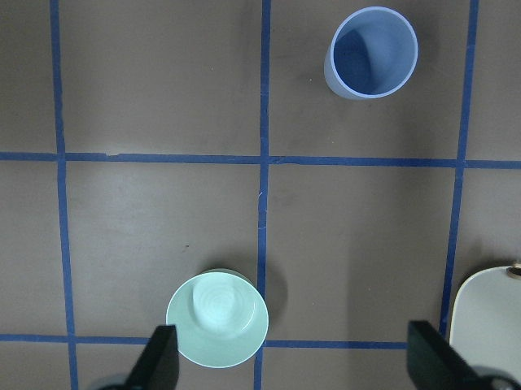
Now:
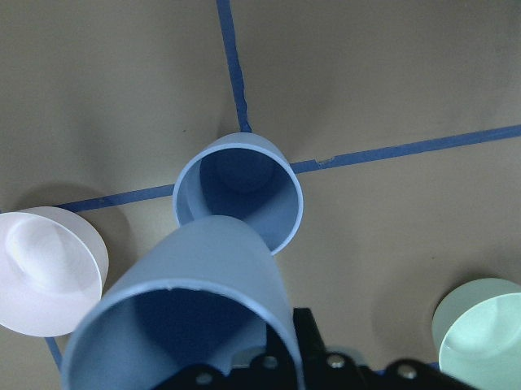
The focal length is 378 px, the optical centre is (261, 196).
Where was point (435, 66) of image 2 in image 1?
[191, 104]
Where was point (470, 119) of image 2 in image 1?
[214, 145]
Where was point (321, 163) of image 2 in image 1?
[110, 157]
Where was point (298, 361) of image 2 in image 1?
on the gripper
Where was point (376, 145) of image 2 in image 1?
[149, 151]
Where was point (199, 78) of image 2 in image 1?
[32, 80]
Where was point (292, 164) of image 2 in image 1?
[89, 153]
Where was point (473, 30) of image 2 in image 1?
[217, 86]
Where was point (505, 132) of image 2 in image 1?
[239, 159]
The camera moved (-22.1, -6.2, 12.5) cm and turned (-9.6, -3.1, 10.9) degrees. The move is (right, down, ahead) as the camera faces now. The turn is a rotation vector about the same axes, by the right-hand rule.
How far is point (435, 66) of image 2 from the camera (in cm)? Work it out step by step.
Match in image 1: (191, 104)
Lens distortion: small
With the camera's turn undone = (191, 104) rotated by (9.6, 3.1, -10.9) degrees = (186, 49)
Disparity in x = 186 - 435 = -249 px
Pixels from centre = 186 - 261 = -75 px
Depth = (focal length * move right - pixels from centre * move ahead) / disparity = (378 * (-22.1) - (-75) * 12.5) / (-249) = (-8353.8 - (-937.5)) / (-249) = -7416.3 / (-249) = 29.8 cm
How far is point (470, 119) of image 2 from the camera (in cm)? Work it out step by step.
Match in image 1: (214, 145)
Lens distortion: small
With the camera's turn undone = (214, 145) rotated by (9.6, 3.1, -10.9) degrees = (218, 88)
Disparity in x = 218 - 470 = -252 px
Pixels from centre = 218 - 261 = -43 px
Depth = (focal length * move right - pixels from centre * move ahead) / disparity = (378 * (-22.1) - (-43) * 12.5) / (-252) = (-8353.8 - (-537.5)) / (-252) = -7816.3 / (-252) = 31.0 cm
